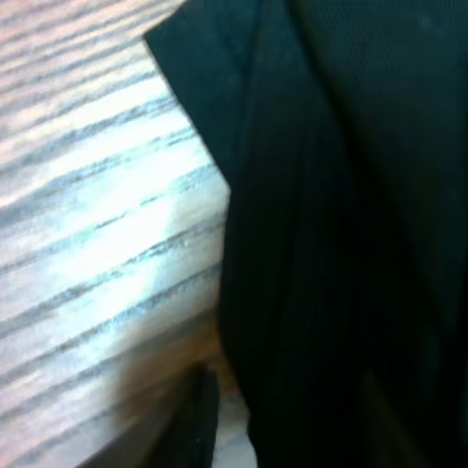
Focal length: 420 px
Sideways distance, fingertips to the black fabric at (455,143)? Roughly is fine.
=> right 0.03 metres
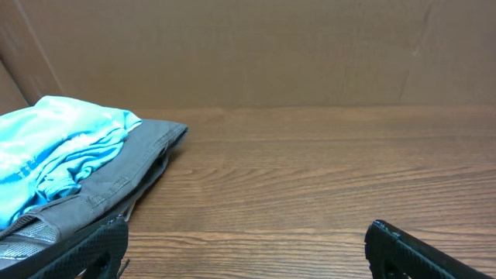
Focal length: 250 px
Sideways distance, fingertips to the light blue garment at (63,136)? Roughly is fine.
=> left 0.23 metres
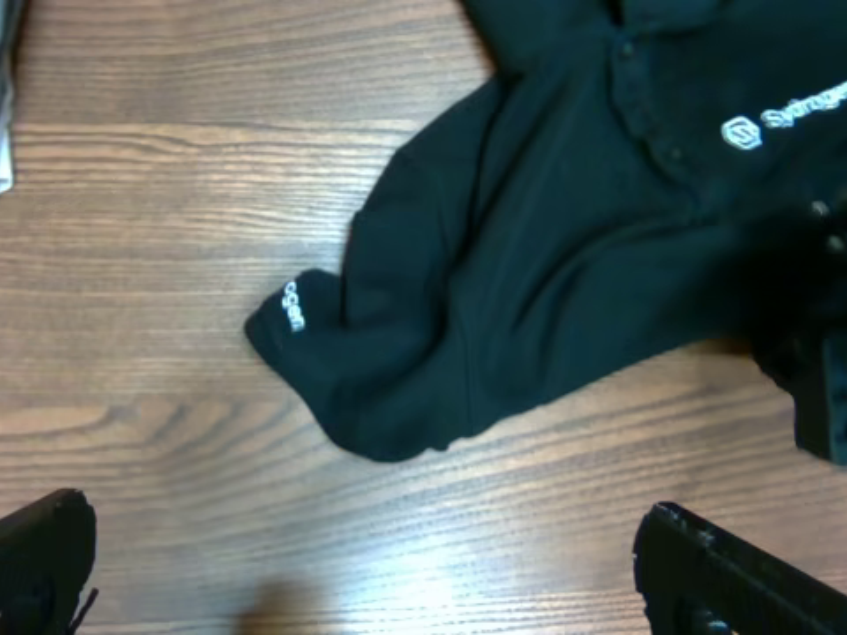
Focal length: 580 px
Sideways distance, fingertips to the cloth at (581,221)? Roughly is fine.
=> right 0.12 metres
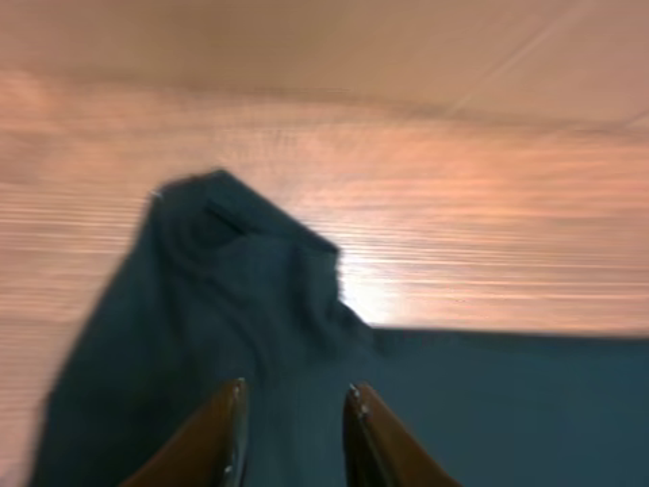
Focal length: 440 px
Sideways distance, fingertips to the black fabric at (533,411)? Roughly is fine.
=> right 0.17 metres
